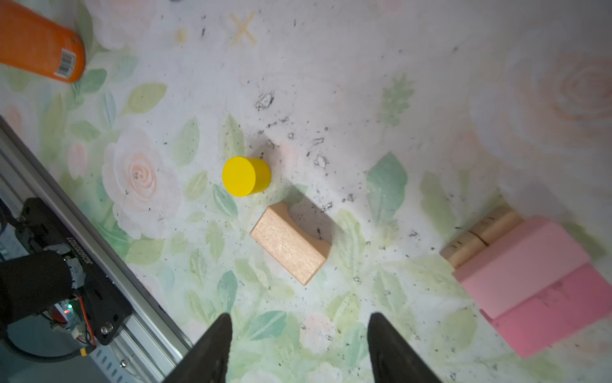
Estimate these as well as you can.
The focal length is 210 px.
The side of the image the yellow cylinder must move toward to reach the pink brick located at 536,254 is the right.
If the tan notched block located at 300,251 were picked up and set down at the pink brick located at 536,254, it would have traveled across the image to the right.
